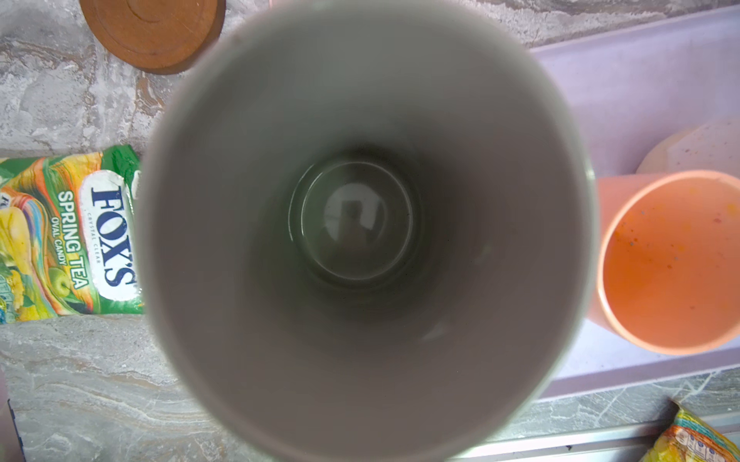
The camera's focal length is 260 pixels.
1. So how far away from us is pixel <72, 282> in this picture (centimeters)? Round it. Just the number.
21
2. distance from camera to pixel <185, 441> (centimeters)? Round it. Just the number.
25
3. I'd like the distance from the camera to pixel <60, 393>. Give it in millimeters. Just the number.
243
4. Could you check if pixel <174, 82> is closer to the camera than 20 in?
yes
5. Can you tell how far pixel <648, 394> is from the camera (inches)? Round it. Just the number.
9
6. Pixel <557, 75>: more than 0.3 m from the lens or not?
no
